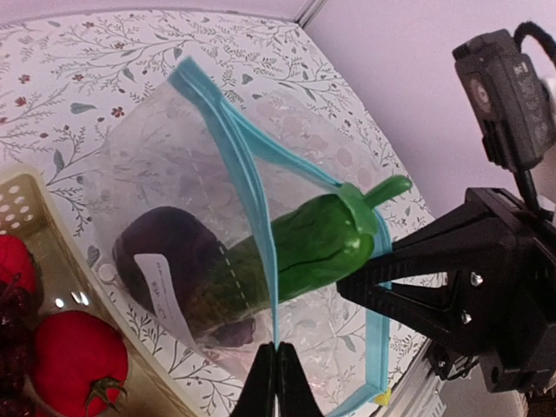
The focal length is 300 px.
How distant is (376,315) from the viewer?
0.140 meters

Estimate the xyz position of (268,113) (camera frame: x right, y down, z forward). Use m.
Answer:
(-0.009, -0.137, 0.431)

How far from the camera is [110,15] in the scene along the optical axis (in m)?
0.362

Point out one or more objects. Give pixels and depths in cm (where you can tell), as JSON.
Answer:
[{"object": "light-blue zipper", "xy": [248, 187]}, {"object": "purple eggplant", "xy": [178, 233]}, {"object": "dark green vegetable", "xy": [317, 243], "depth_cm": 10.3}]

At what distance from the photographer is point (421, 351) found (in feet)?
1.254

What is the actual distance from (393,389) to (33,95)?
0.589 m

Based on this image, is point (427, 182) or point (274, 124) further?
point (427, 182)

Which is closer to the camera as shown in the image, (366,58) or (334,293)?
(334,293)

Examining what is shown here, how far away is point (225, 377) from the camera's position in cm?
24.3

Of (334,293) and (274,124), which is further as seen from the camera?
(274,124)

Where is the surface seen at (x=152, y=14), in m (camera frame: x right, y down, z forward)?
(-0.211, -0.328, 0.408)

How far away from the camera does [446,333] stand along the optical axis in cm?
11.4

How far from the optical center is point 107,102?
0.302m

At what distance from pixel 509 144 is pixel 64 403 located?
0.875 feet

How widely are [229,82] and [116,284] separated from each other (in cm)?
32.6

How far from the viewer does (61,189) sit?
0.781 feet

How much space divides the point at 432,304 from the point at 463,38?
570 millimetres

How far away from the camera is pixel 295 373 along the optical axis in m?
0.072
